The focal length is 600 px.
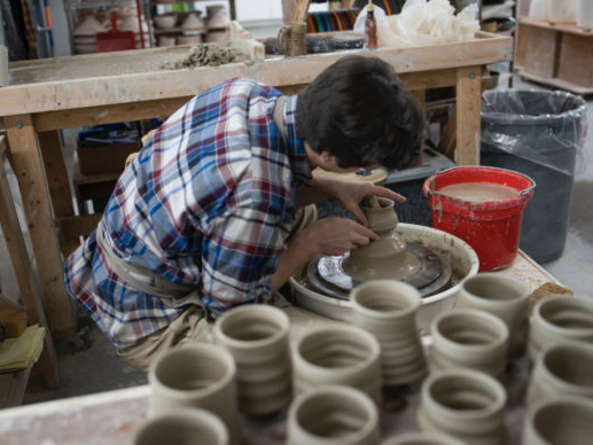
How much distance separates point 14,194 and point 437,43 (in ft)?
8.11

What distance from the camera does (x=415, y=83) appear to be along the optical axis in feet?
9.83

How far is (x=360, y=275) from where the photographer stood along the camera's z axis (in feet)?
6.89

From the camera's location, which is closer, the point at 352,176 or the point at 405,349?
the point at 405,349

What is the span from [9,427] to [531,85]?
7413 mm

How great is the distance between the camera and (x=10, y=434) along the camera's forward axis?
1.08 m

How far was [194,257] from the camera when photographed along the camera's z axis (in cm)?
177

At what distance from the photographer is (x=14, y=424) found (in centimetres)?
110

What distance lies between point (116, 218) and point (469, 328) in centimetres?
112

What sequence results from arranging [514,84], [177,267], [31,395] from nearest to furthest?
[177,267] < [31,395] < [514,84]

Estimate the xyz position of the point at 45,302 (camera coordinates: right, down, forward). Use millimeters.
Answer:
(-1205, 382, 2900)

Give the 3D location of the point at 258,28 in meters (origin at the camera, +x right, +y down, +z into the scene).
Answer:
(-0.66, -3.39, 10.49)

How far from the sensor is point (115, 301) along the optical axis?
1.85 metres

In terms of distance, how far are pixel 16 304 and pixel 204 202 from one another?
54.3 inches

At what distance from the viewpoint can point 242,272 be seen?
1.60 m

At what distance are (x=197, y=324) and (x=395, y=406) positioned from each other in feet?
2.93

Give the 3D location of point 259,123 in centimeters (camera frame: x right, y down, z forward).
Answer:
(-10, -27, 167)

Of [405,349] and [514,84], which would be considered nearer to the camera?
[405,349]

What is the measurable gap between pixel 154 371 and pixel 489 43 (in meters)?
2.50

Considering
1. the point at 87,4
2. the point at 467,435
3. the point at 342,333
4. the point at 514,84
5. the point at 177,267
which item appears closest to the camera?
the point at 467,435

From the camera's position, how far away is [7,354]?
237 cm

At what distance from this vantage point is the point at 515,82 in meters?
7.59

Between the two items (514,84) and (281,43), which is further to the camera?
(514,84)
